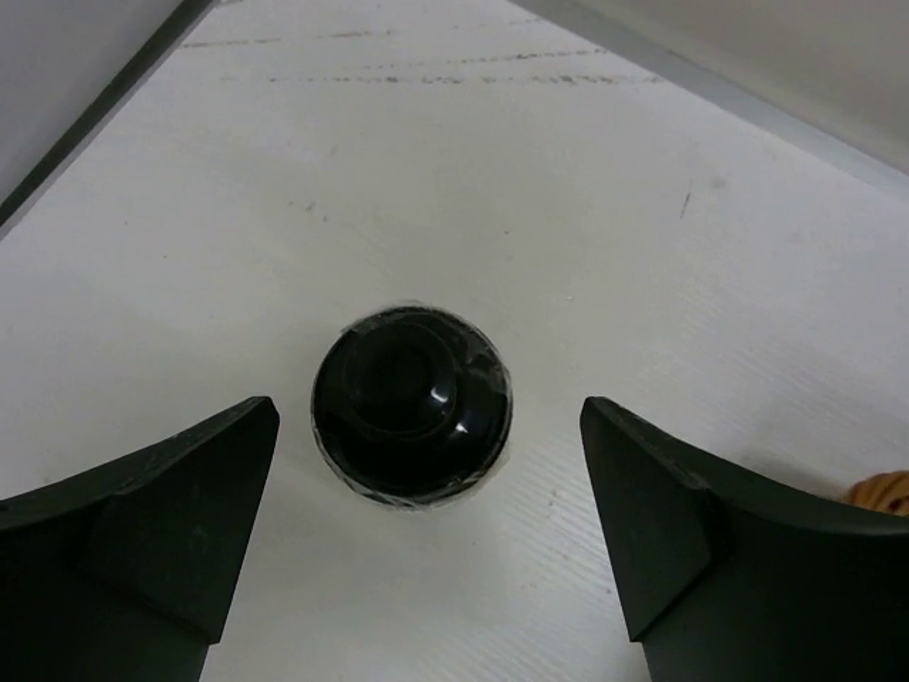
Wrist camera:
The depth of the black-capped jar is twelve centimetres.
